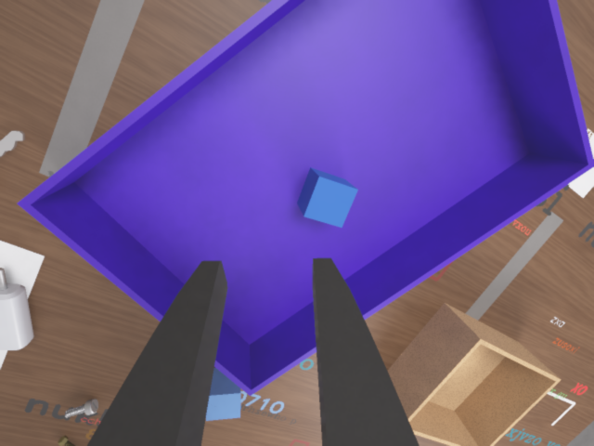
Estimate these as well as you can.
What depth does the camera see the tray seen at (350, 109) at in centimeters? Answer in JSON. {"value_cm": 21.3}
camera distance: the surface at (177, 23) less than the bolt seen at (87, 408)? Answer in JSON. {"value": true}
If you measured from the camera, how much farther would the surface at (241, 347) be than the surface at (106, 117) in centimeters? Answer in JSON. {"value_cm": 6.4}
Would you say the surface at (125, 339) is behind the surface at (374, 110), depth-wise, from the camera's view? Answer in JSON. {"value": true}
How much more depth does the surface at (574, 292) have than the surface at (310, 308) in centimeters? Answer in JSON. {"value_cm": 5.8}
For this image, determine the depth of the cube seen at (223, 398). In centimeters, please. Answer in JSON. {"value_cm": 25.6}
